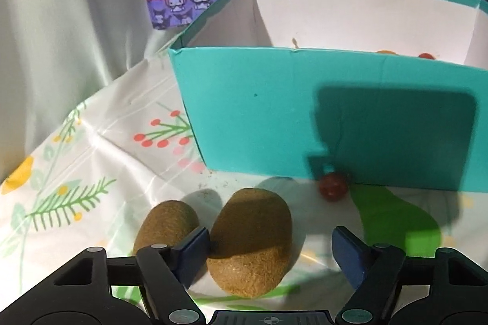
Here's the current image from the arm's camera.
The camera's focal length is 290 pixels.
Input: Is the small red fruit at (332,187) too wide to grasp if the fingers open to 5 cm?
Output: No
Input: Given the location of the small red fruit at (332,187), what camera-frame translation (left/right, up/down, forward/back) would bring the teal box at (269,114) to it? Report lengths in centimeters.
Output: 4.3 cm to the right, 4.8 cm down, 1.7 cm forward
